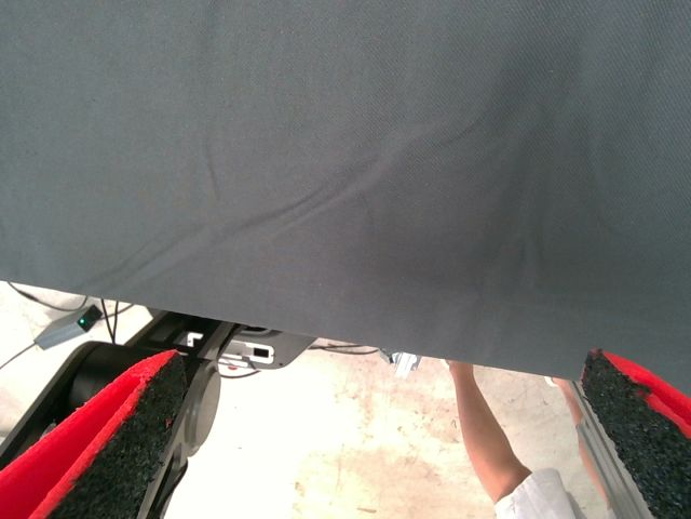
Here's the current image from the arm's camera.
Prompt: Checking: how far is the spot at column 515, row 330 from the spot at column 125, row 203 in millimetres? Roughly is fine.
Response: about 224 mm

Prompt: What is the depth value of the spot at column 125, row 203 in millimetres? Roughly is fine.
Response: about 212 mm

Prompt: Depth-wise, the spot at column 515, row 330 or the spot at column 110, row 397: which comes first?
Response: the spot at column 110, row 397

Prompt: Between the spot at column 95, row 366 and the spot at column 64, row 250, which is nearer the lens?
Response: the spot at column 64, row 250

